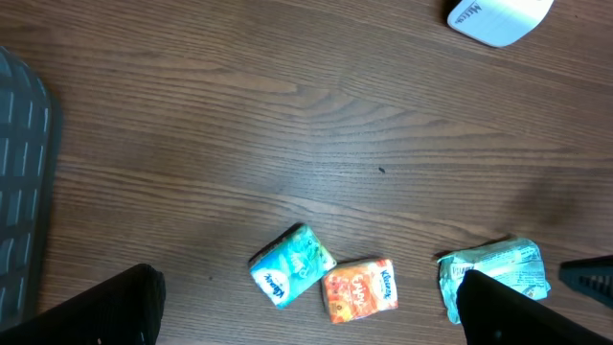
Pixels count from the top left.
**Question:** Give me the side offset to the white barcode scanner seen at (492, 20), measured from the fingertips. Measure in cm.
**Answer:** 21 centimeters right

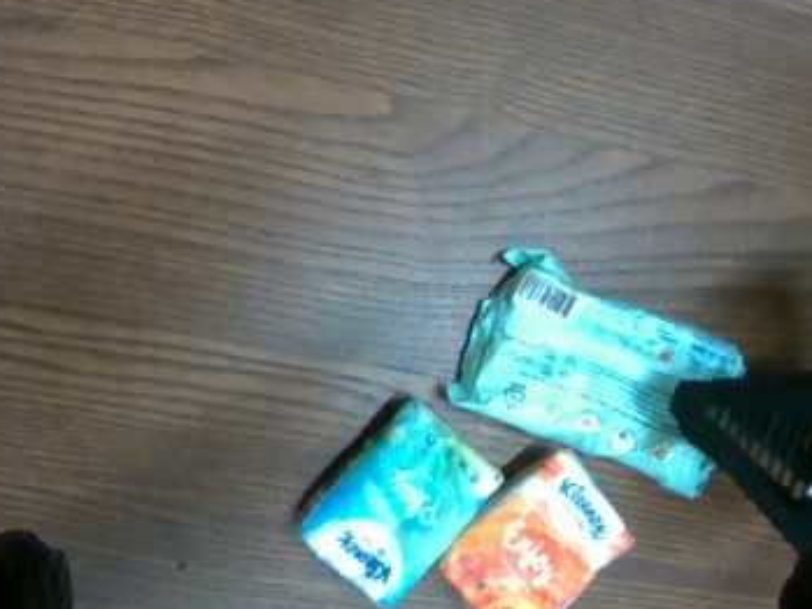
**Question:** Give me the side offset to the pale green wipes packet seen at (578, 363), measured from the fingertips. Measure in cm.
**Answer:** 7 centimeters right

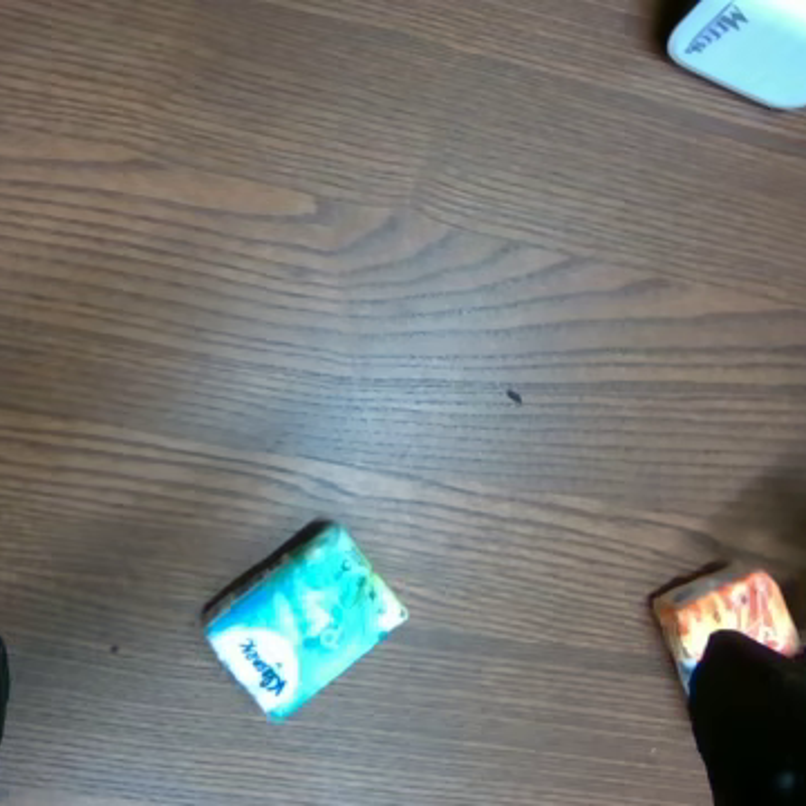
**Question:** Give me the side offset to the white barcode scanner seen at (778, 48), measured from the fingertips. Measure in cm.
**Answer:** 21 centimeters right

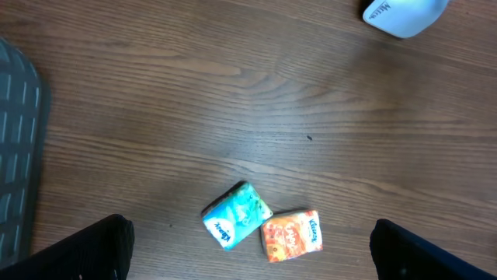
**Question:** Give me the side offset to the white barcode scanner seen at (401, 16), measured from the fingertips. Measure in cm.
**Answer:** 21 centimeters right

